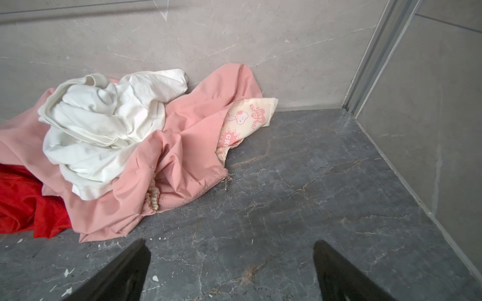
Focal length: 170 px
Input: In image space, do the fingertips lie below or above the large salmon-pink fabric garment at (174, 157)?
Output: below
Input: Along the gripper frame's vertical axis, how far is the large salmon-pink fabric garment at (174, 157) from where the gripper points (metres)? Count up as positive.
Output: -0.037
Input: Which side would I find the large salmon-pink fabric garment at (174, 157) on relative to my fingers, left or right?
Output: left
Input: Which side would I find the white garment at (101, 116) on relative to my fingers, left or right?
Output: left
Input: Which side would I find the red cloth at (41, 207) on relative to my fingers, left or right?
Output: left
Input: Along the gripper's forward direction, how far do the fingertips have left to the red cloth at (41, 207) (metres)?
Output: 0.132
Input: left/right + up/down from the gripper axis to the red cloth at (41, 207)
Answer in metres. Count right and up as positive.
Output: [-0.285, -0.098]
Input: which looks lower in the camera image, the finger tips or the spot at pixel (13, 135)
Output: the finger tips
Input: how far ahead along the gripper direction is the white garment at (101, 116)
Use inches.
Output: 7.8
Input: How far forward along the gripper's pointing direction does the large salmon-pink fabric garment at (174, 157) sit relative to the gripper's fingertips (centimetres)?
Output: 16.5
